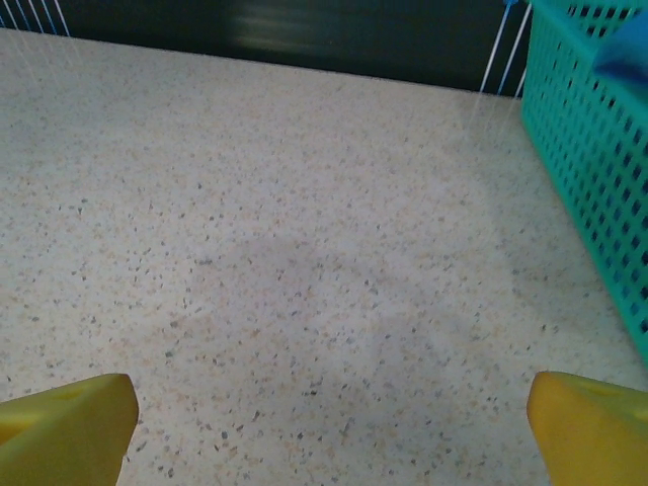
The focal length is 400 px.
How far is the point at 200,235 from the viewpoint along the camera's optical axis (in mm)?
253

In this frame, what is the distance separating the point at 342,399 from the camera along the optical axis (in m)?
0.184

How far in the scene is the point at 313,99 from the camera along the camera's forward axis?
15.04 inches

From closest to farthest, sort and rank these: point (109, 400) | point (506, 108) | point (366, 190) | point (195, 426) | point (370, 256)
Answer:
point (109, 400)
point (195, 426)
point (370, 256)
point (366, 190)
point (506, 108)

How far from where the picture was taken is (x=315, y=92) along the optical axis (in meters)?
0.392

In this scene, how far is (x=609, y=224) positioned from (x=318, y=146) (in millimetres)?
209

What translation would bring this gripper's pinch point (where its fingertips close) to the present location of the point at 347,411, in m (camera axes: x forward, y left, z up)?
(0.088, -0.009, -0.041)

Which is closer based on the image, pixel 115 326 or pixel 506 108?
pixel 115 326

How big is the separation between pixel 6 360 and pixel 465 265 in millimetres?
251

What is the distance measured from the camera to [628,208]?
0.203 metres

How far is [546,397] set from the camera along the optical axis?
3.42 inches

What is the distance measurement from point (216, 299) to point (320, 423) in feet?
0.290

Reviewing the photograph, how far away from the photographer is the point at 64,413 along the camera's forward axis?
2.80 inches

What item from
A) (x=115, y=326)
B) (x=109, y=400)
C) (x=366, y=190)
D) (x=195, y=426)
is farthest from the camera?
(x=366, y=190)

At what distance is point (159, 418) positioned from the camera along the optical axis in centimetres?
17.5

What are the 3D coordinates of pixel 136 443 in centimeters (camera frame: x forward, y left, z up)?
(16.8, 8.1, -8.4)

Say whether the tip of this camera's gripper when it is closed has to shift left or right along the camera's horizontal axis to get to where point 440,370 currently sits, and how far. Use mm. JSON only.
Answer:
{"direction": "right", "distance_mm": 56}

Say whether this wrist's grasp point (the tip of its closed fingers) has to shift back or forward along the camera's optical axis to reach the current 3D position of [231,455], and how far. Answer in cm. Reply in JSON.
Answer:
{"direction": "forward", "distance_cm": 7.3}

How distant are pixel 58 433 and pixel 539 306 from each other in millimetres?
230

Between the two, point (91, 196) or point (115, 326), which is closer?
point (115, 326)

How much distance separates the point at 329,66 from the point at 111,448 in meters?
0.438

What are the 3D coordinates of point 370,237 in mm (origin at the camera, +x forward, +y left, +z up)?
(258, -29, 6)

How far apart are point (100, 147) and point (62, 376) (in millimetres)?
199

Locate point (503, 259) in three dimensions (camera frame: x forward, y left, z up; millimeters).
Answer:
(249, -112, -8)

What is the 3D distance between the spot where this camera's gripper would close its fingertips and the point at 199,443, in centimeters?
10.6

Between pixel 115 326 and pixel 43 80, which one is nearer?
pixel 115 326

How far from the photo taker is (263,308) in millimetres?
217
